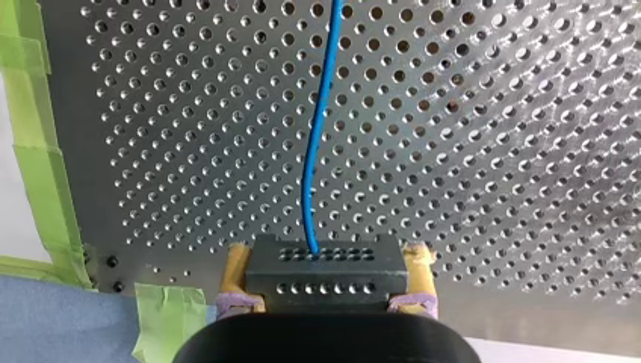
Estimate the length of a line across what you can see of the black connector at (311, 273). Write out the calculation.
True size ~ 4.2 cm
Edge pixels: (245, 273), (405, 273)
Apparent size = 405 - 245 = 160 px
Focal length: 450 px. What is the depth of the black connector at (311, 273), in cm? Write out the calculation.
Distance = focal length * true size / apparent size = 450 * 4.2 / 160 = 11.8 cm
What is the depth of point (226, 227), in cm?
40.4
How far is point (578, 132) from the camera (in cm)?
32.5
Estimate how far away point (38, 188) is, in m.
0.41
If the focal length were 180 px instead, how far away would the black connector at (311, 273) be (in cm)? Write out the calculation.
Distance = focal length * true size / apparent size = 180 * 4.2 / 160 = 4.7 cm
